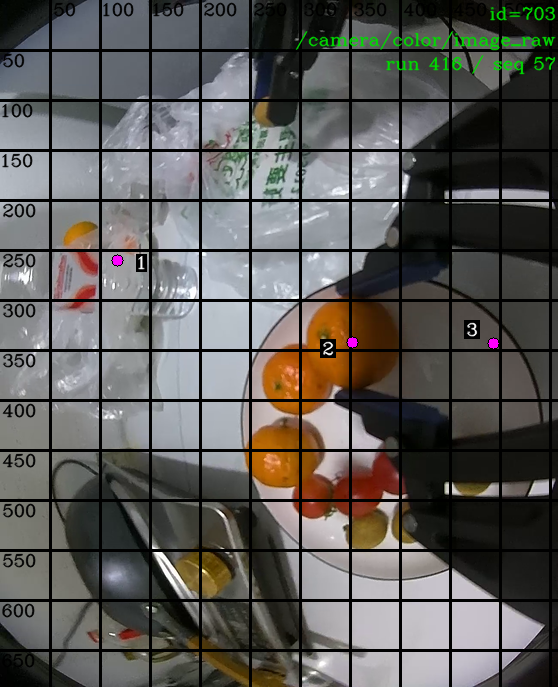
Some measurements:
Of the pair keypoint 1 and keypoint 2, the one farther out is keypoint 1.
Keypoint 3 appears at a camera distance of 85 mm.
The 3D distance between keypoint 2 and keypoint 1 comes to 221 mm.
